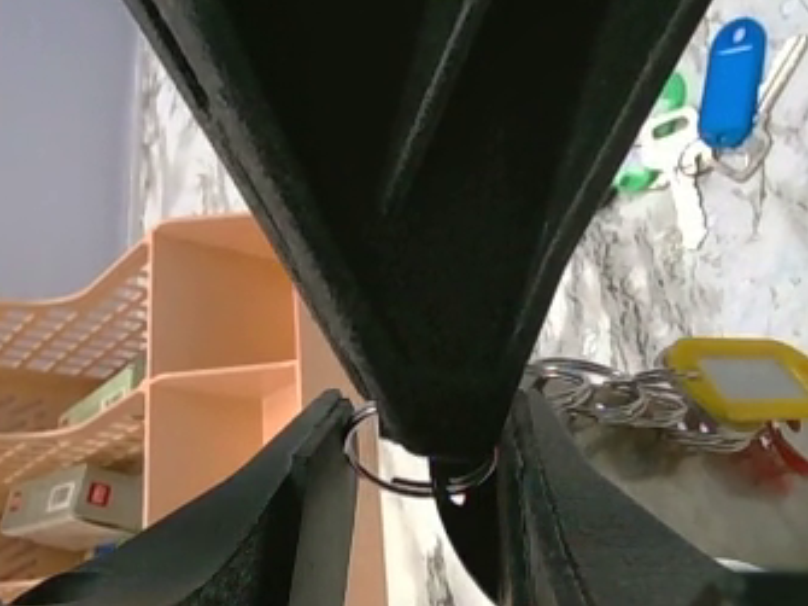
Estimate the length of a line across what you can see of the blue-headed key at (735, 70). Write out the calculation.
Physical size ≈ 4.8 cm
Edge pixels: (720, 147), (747, 17)
Apparent size = √((747 - 720)² + (147 - 17)²) = 133 px
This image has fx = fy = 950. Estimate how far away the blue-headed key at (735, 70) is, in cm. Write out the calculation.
Distance = focal length × physical size / apparent size = 950 × 4.8 / 133 = 34.3 cm
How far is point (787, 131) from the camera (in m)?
0.318
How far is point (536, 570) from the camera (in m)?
0.080
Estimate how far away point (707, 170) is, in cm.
34.0
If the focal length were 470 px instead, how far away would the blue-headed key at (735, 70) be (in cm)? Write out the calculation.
Distance = focal length × physical size / apparent size = 470 × 4.8 / 133 = 17.0 cm
